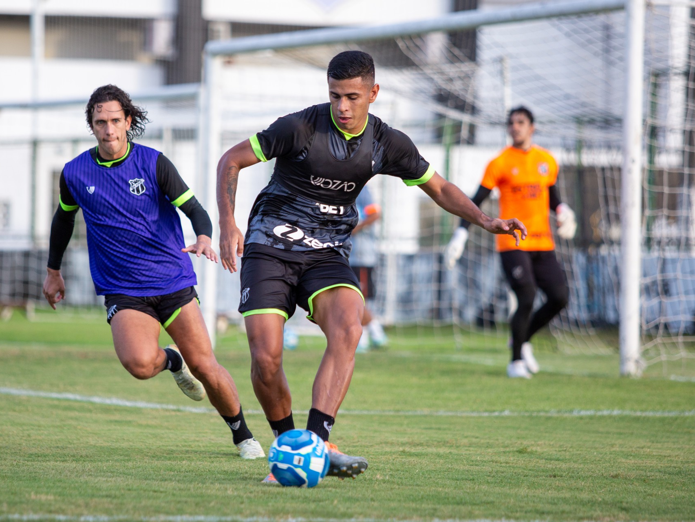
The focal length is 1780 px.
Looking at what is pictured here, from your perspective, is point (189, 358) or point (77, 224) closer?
point (189, 358)

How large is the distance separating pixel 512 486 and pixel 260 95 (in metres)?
17.8

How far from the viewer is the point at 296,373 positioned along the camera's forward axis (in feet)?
57.1

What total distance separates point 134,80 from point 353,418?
43.8 m

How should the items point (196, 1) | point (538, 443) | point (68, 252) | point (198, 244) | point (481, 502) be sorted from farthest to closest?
1. point (196, 1)
2. point (68, 252)
3. point (538, 443)
4. point (198, 244)
5. point (481, 502)

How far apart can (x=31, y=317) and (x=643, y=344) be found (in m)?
15.7

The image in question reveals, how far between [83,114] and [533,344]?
1416cm

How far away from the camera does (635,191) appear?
1664 cm

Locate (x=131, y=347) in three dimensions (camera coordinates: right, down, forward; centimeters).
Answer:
(-112, 45, 922)

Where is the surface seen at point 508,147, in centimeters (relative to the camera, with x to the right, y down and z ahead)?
(154, -108, 1707)

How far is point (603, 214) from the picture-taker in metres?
28.2

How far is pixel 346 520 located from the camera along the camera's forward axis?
618cm

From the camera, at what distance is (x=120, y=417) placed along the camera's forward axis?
12038 millimetres

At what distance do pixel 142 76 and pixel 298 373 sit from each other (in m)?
38.8

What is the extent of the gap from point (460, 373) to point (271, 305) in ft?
30.9

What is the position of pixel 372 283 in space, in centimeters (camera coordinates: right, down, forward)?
(34, 30, 2381)

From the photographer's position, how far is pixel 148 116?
42.0 m

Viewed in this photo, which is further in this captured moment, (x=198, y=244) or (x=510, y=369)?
(x=510, y=369)

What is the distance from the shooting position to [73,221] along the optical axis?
10.2 metres

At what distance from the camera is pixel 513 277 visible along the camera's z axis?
16.4 meters

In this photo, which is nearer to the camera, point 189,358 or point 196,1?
point 189,358

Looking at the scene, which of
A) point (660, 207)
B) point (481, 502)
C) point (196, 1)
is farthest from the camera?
point (196, 1)

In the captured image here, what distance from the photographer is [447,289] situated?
3107 centimetres
